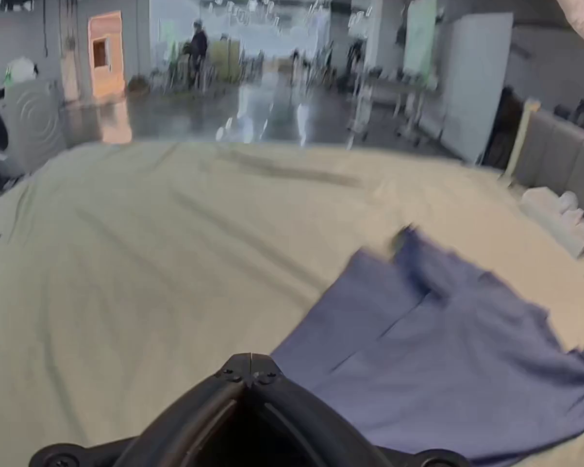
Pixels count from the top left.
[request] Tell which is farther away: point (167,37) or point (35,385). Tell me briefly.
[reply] I'd go with point (167,37).
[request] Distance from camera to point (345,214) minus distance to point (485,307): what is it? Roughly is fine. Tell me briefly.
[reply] Point (345,214) is farther by 18 cm.
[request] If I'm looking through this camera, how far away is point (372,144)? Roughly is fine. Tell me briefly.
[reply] Somewhere near 282 cm.
